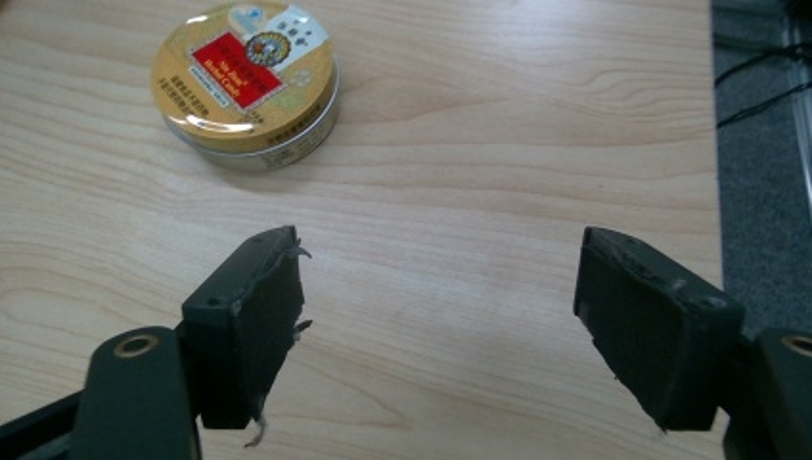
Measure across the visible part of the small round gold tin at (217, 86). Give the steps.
Real size ≈ 6.8 cm
Edges: (152, 86), (338, 86)
Size in pixels = 338 − 152 = 186 px
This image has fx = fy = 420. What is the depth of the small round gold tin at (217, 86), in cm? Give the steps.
Distance = focal length × real size / size in pixels = 420 × 6.8 / 186 = 15.4 cm
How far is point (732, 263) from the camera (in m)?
0.802
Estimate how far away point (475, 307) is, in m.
0.145
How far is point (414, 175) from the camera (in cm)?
16.5
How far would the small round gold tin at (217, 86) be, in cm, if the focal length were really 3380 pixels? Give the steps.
Distance = focal length × real size / size in pixels = 3380 × 6.8 / 186 = 123.6 cm
